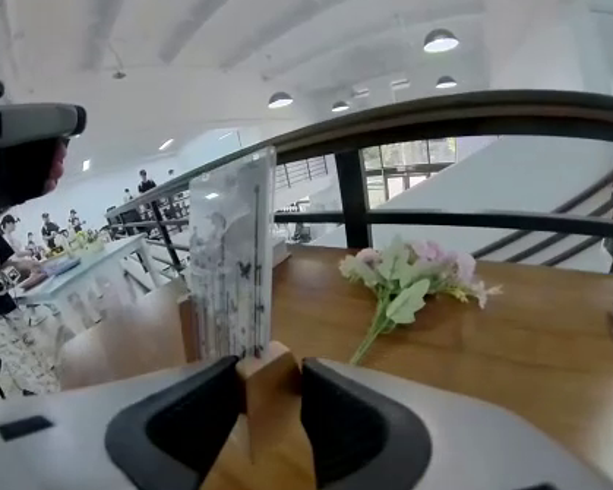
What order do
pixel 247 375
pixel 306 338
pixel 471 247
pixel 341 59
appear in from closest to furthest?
pixel 247 375, pixel 306 338, pixel 471 247, pixel 341 59

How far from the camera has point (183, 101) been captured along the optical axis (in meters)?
4.025

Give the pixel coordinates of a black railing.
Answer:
(467, 110)

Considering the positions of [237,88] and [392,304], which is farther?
[237,88]

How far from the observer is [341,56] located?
169.98 inches

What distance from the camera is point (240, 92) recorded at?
15.283 feet

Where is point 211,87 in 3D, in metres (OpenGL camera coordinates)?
(-2.110, 3.729, -4.218)

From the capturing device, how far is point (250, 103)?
491.2cm

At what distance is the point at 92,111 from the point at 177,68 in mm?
2055

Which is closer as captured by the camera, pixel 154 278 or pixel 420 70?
pixel 154 278

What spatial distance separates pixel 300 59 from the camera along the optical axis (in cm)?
440.2

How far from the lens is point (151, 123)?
12.795 feet

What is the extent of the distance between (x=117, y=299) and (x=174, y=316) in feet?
8.659

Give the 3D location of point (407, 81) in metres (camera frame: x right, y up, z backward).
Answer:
(2.671, 4.121, -4.751)

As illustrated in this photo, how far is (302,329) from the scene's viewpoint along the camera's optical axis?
0.290m

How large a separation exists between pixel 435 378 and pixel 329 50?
6.155m

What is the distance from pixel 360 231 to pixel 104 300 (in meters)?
3.017

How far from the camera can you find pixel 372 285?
31.6cm
